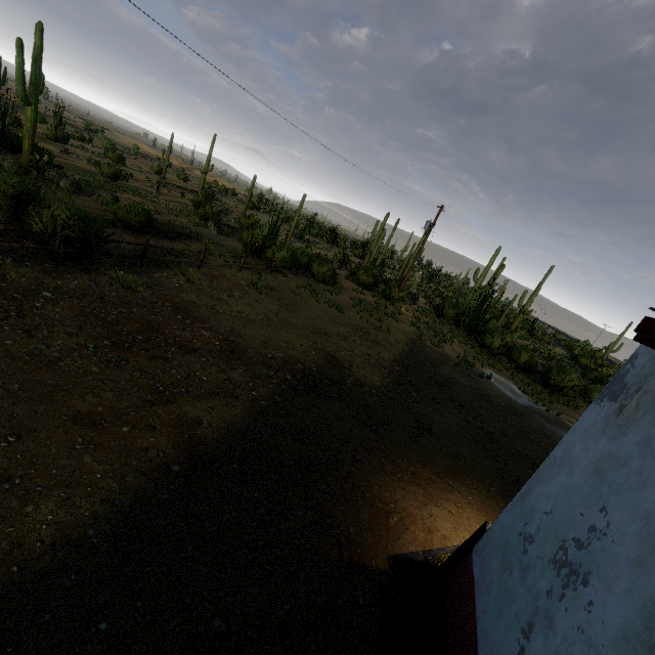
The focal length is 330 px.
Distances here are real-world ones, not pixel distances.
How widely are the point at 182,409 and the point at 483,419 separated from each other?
10276 millimetres

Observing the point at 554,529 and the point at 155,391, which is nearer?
the point at 554,529

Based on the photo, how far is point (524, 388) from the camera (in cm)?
1819

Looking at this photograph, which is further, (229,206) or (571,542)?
(229,206)

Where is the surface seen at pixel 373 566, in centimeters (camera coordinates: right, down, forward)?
(62, 326, 447)

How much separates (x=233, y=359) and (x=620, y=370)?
707 cm

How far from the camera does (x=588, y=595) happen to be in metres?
2.36

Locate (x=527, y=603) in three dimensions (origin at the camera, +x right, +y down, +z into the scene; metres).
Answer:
(1.75, 2.42, 2.87)

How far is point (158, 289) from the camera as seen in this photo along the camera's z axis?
10.4 metres

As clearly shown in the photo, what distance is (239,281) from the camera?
1459cm

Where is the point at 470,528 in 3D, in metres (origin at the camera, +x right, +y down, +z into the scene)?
(2.58, 3.64, 5.93)

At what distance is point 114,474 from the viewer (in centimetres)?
415

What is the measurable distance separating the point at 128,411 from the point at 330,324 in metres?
10.0

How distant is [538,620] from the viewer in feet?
8.71

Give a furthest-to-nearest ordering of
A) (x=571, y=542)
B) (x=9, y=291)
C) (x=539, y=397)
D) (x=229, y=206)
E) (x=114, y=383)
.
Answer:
1. (x=229, y=206)
2. (x=539, y=397)
3. (x=9, y=291)
4. (x=114, y=383)
5. (x=571, y=542)

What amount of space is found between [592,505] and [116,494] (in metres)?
4.93

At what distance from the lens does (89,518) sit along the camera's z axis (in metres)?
3.58

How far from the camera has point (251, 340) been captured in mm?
9531

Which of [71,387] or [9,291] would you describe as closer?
[71,387]

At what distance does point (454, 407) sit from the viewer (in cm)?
1146

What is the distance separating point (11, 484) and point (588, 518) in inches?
225

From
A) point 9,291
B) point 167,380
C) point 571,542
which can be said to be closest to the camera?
point 571,542

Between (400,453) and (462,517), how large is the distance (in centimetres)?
162
